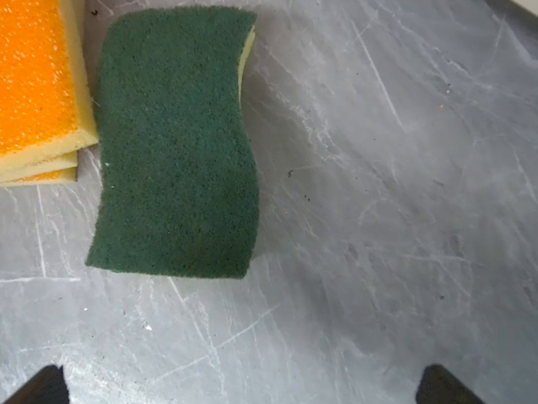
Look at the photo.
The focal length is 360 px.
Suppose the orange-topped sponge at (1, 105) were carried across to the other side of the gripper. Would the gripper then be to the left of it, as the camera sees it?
yes
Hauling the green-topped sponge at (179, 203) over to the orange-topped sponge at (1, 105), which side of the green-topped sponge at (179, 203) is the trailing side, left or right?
right
